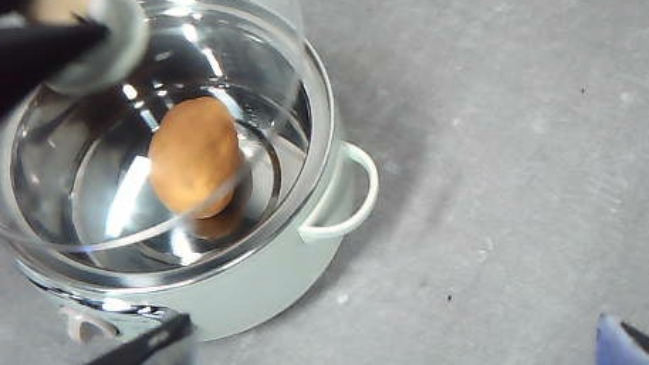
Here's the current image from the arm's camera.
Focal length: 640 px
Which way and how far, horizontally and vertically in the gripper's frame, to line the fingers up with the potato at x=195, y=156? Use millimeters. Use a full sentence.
The in-plane displacement from the gripper axis to the potato at x=195, y=156 amounts to 141 mm to the left and 58 mm down.
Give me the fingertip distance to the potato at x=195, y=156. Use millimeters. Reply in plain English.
Straight-line range from the fingertips to the potato at x=195, y=156: 351 mm.
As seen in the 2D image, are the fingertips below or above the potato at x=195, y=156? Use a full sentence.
In the 2D image, the fingertips are below the potato at x=195, y=156.
